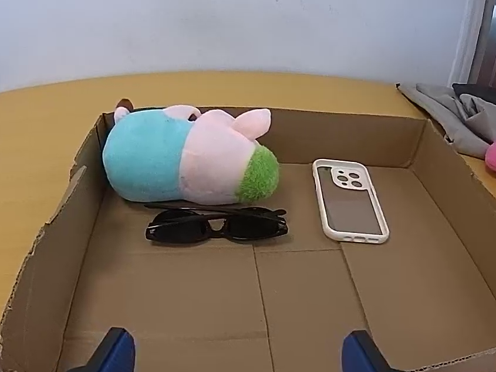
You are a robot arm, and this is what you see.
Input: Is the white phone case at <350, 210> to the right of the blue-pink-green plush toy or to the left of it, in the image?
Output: right
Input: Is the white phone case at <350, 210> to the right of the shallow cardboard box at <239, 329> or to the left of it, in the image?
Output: right
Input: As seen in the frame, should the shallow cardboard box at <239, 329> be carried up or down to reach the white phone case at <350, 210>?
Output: up
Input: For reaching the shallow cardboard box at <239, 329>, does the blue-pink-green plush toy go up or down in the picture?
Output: down
